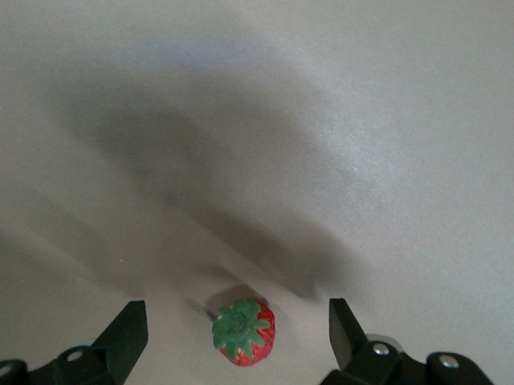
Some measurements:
The width across the strawberry works out to 30 mm.
The camera is separated from the strawberry by 149 mm.
